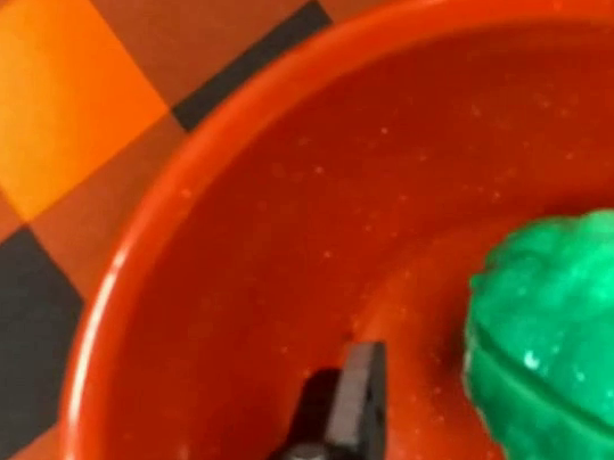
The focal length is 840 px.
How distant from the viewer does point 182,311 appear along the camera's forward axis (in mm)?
148

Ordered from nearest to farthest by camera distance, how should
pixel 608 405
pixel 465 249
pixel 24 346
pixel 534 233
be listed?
pixel 608 405 < pixel 534 233 < pixel 465 249 < pixel 24 346

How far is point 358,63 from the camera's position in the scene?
0.429 feet

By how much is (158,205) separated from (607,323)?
7.3cm

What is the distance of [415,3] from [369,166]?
0.036 m

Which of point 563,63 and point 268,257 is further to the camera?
point 268,257

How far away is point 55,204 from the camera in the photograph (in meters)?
0.197

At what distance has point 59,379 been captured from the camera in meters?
0.197

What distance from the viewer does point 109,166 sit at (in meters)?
0.195

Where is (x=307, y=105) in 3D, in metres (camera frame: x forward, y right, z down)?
(0.134, 0.000, -0.019)

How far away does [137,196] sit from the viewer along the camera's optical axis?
7.62 inches

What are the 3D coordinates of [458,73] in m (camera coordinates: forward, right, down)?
(0.138, 0.025, -0.026)

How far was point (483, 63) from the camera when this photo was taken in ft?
0.446

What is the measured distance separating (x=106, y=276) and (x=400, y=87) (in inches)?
2.18

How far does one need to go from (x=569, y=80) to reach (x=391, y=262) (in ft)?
0.184

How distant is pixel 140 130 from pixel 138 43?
0.019 meters

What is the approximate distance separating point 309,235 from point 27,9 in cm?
8.5

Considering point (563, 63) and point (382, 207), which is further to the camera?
point (382, 207)

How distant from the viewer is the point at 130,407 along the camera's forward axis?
0.477ft

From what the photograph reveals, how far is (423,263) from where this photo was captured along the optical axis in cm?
17.8

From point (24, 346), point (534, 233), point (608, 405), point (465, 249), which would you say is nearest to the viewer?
point (608, 405)

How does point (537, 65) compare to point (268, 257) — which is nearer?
point (537, 65)

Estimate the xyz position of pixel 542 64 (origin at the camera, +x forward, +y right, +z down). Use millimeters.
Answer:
(136, 39, -28)
